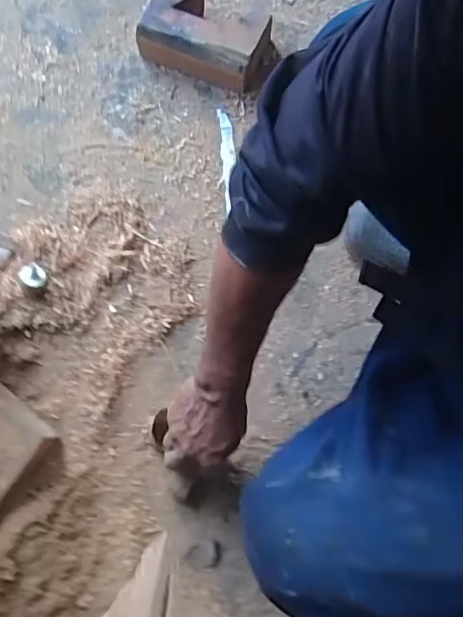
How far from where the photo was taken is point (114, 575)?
656 millimetres

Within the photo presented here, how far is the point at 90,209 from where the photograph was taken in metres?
0.71

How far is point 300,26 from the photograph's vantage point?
787mm

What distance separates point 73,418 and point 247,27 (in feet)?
1.94

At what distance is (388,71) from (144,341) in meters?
0.48

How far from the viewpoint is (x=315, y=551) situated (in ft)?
1.33

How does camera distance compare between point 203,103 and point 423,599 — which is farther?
point 203,103

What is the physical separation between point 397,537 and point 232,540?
325mm

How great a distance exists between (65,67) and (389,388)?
2.183ft

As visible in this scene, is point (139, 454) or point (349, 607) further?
point (139, 454)

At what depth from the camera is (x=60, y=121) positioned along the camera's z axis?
0.74 metres

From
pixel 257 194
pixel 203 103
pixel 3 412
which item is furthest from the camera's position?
pixel 203 103

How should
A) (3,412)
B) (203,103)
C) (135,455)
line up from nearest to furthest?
1. (3,412)
2. (135,455)
3. (203,103)

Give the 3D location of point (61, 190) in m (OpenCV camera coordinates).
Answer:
(-0.252, -0.176, 0.726)

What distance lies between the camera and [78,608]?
2.117ft

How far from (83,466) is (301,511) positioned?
344 mm

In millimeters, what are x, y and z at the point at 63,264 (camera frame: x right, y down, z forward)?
(-236, -64, 701)

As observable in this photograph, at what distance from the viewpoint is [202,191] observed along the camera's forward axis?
2.403 ft

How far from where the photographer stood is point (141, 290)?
703mm

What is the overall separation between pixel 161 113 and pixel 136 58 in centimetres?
10.4

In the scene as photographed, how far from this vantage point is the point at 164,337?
700 mm

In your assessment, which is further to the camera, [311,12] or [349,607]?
[311,12]

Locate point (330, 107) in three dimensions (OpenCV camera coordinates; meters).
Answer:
(0.061, -0.128, 0.323)
